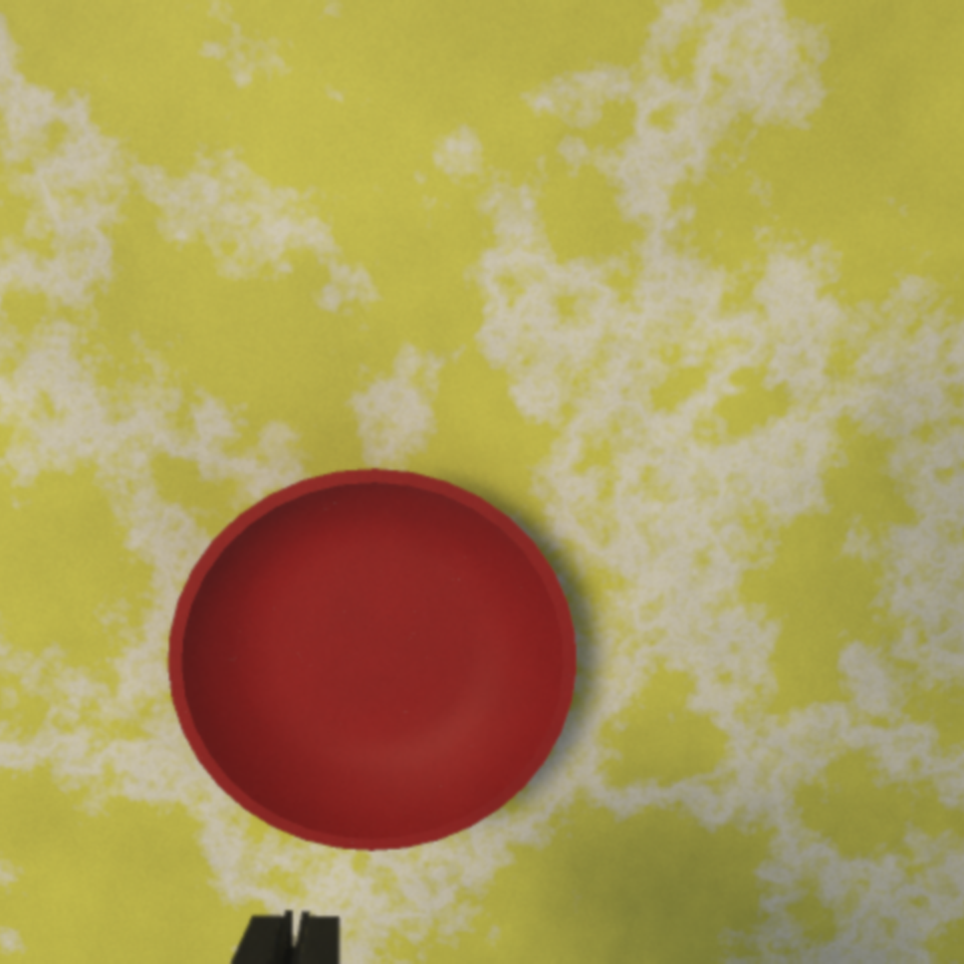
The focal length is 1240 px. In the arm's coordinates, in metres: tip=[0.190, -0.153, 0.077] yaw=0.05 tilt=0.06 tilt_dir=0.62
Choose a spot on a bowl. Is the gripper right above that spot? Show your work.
Bowl: at (372, 659)
Where the gripper would land: (337, 596)
Error right in the image ~ 0.007 m
Error up in the image ~ -0.015 m
Image right, in the arm's axes = (cos(yaw), sin(yaw)) = (cos(0.05), sin(0.05)) = (0.999, 0.050)
Image up, in the arm's axes = (-sin(yaw), cos(yaw)) = (-0.050, 0.999)
Move = error right * image right + error up * image up = 0.007 * (0.999, 0.050) + (-0.015) * (-0.050, 0.999) = (0.008, -0.015) m
Target = tip + move = (0.190, -0.153) + (0.008, -0.015) = (0.198, -0.168) m
Length of the move = sqrt(0.008**2 + (-0.015)**2) = 0.017 m
Lined up (within 0.02 m)? 0.017 < 0.02, so yes
